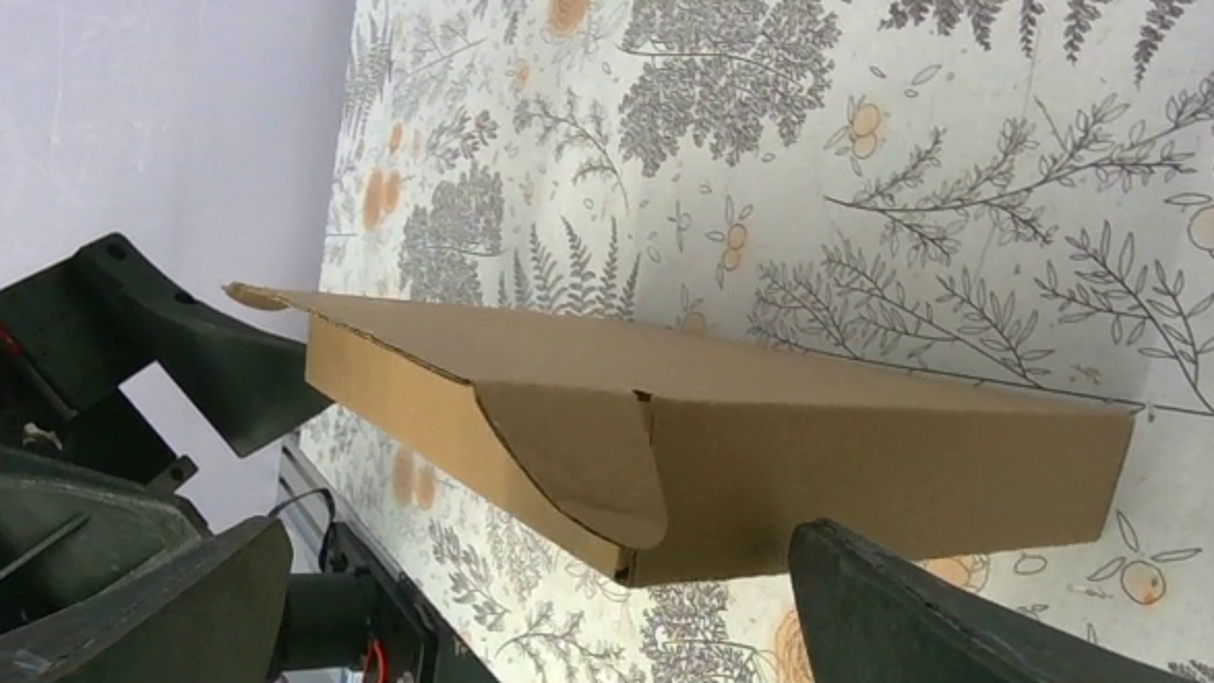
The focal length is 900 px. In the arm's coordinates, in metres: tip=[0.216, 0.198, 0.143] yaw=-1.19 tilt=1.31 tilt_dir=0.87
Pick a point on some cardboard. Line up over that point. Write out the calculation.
Cardboard: at (660, 441)
Spot straight below the gripper: (542, 532)
Gap right in the picture ≈ 0.015 m
Gap up in the picture ≈ 0.014 m
Picture right, in the arm's axes = (cos(yaw), sin(yaw)) = (cos(-1.19), sin(-1.19)) = (0.372, -0.928)
Picture up, in the arm's axes = (-sin(yaw), cos(yaw)) = (0.928, 0.372)
Move = gap right * picture right + gap up * picture up = 0.015 * (0.372, -0.928) + 0.014 * (0.928, 0.372) = (0.019, -0.009) m
Goal = tip + move = (0.216, 0.198) + (0.019, -0.009) = (0.235, 0.189) m
Distance to move = sqrt(0.019^2 + (-0.009)^2) = 0.021 m
Already lined up (within 0.02 m)? 0.021 >= 0.02, so no
